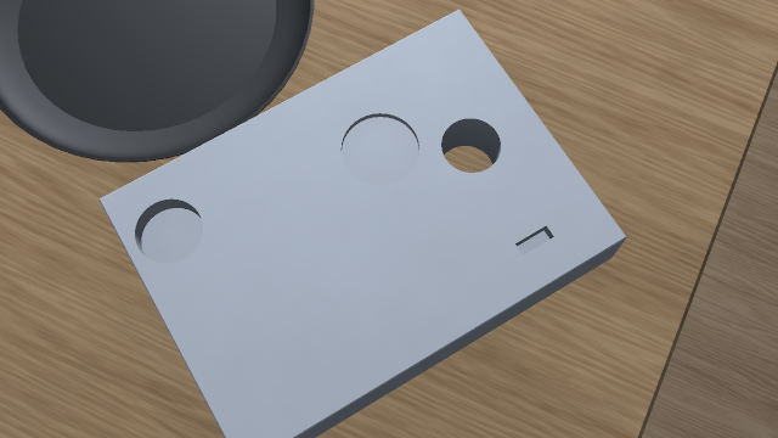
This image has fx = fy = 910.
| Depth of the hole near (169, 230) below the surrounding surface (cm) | 1.1 |
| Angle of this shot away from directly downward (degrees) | 20 |
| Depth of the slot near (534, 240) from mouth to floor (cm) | 0.6 |
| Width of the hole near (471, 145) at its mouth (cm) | 2.8 |
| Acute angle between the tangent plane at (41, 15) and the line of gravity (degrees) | 90 |
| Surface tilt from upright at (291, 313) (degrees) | 90 |
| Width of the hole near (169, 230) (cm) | 3.0 |
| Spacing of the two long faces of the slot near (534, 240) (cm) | 0.6 |
